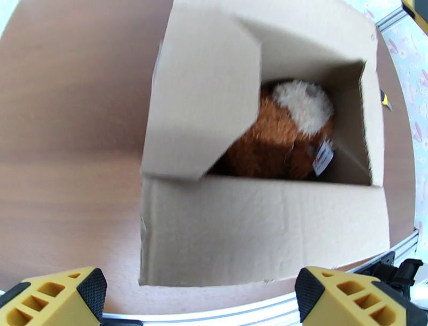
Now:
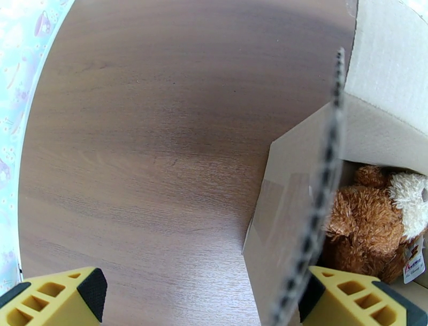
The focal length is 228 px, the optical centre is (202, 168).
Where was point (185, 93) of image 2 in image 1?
[95, 55]
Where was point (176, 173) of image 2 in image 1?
[86, 113]
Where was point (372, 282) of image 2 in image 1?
on the gripper
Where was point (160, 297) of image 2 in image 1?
[82, 227]
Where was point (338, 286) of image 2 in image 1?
on the gripper
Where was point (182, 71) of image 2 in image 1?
[94, 40]
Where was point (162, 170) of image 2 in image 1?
[76, 112]
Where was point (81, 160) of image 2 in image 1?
[18, 118]
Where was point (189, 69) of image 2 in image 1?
[99, 38]
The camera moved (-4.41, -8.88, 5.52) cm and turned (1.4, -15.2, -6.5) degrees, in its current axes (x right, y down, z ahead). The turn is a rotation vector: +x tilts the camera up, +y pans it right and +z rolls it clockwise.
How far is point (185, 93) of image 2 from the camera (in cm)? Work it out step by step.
Match in image 1: (95, 55)
Lens distortion: too large to triangulate
Depth by eye ≈ 26.3 cm
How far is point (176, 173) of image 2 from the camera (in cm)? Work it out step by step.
Match in image 1: (86, 113)
Lens distortion: too large to triangulate
Depth by eye ≈ 25.5 cm
